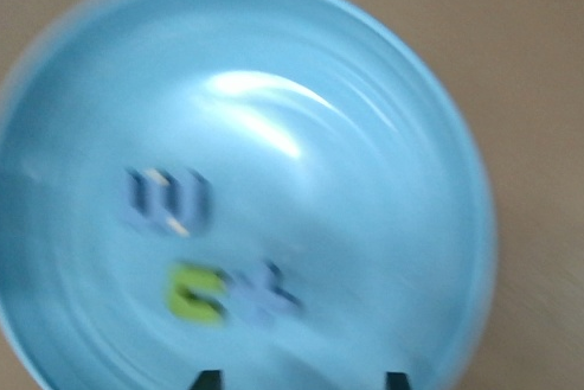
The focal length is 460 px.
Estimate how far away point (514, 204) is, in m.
0.190
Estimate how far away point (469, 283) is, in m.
0.174
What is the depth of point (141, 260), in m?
0.199
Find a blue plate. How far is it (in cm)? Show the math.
Position in the image: (422, 138)
Endpoints: (41, 384), (425, 66)
Apparent size = sqrt((425 - 41)^2 + (384 - 66)^2) = 499 px
Physical size ≈ 19.8 cm
Distance from the camera = focal length * physical size / apparent size = 460 * 19.8 / 499 = 18.3 cm
